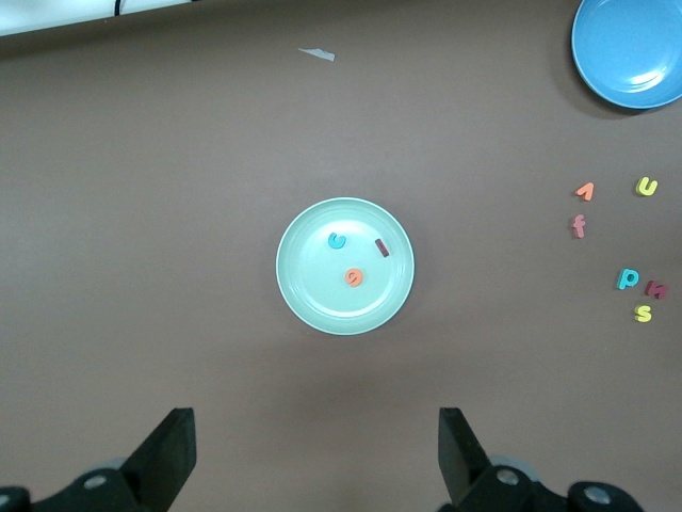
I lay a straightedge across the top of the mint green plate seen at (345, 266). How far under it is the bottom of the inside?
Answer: 1.7 cm
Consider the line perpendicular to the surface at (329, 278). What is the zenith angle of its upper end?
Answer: 2°
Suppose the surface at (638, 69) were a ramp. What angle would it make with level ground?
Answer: 1°
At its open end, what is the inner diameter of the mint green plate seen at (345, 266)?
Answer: 18.5 cm
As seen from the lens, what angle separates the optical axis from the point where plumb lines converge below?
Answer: 3°
